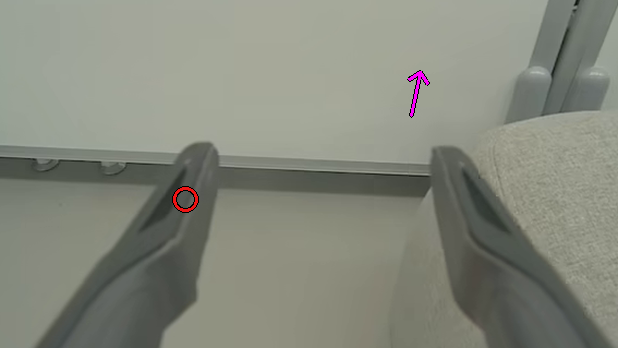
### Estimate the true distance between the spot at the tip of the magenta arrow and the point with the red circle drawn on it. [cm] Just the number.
57.0

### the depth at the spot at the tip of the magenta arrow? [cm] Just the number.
62.7

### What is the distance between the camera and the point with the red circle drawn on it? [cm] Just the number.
9.2

